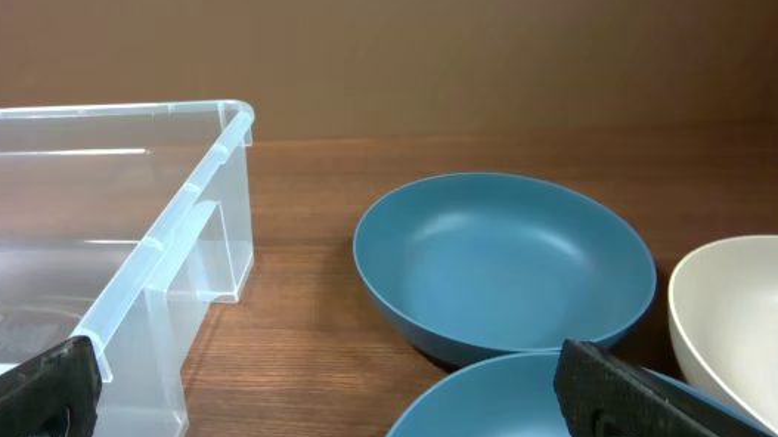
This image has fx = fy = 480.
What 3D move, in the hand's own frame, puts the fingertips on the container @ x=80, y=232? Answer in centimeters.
The gripper should go 24.6 centimeters to the left, 15.5 centimeters down and 31.5 centimeters forward.
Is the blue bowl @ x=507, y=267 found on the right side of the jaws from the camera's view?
Yep.
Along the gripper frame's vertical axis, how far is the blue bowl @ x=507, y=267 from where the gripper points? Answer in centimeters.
It's 14.8 centimeters down in the gripper's frame.
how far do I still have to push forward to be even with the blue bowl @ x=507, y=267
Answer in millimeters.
About 250 millimeters.
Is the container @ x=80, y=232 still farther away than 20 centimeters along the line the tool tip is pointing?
Yep.
